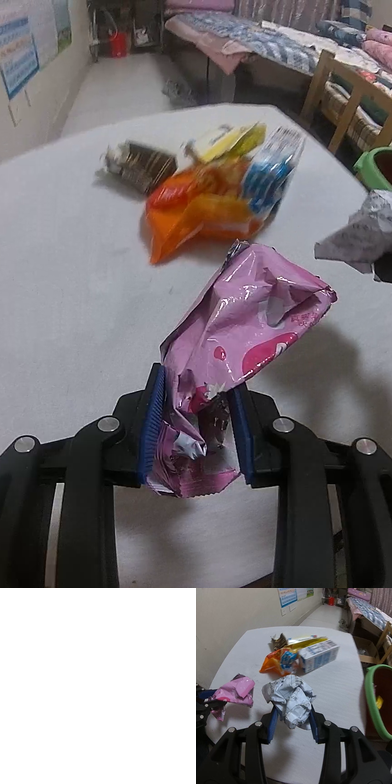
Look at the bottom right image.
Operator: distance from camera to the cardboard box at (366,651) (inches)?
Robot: 24.8 inches.
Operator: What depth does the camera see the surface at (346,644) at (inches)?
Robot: 11.1 inches.
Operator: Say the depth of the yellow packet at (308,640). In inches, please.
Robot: 9.2 inches.
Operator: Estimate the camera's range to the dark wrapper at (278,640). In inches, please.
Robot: 11.8 inches.
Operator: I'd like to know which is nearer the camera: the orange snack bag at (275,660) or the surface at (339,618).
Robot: The orange snack bag at (275,660).
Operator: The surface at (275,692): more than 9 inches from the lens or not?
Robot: No.
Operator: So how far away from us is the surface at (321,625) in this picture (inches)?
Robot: 44.0 inches.
